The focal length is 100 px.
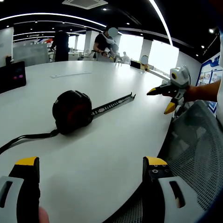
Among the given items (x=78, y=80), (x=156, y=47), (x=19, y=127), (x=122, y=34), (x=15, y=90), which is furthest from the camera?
(x=122, y=34)

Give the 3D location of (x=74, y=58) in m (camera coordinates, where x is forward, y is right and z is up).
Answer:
(2.881, -1.209, 1.855)

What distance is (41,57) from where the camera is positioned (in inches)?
31.32

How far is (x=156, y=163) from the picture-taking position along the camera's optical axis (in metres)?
0.090

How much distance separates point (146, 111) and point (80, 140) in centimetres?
28.0

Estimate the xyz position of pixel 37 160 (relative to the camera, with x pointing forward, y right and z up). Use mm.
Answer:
(76, -80, -56)

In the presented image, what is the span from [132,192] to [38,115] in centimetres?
28.8

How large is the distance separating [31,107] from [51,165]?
206mm

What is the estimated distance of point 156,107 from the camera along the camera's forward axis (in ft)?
1.442

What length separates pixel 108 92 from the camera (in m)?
0.438

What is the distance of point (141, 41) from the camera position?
4.476 metres

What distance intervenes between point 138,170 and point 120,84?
1.604 ft

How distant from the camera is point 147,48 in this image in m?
4.526

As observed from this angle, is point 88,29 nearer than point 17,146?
No

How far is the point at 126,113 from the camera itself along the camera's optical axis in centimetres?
32.2

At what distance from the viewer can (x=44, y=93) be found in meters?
0.310

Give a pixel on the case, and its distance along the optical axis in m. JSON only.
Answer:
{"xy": [71, 110], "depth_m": 0.168}

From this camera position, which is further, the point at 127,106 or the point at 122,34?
the point at 122,34
